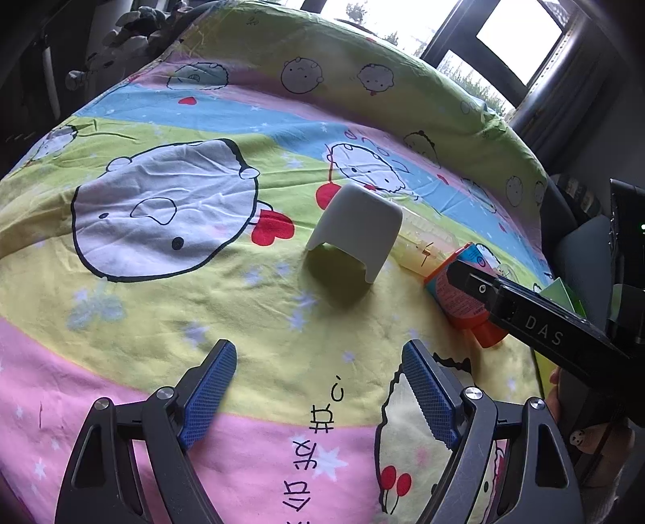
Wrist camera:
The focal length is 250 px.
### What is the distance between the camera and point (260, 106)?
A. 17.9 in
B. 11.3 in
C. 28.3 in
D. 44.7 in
B

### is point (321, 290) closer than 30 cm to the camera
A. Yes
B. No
A

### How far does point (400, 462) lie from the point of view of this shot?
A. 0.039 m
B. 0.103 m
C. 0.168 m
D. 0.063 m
B

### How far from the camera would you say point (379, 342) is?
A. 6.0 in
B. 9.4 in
A

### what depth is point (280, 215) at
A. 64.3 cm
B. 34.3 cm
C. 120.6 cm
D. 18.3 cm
D

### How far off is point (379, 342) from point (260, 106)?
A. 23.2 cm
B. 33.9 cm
B

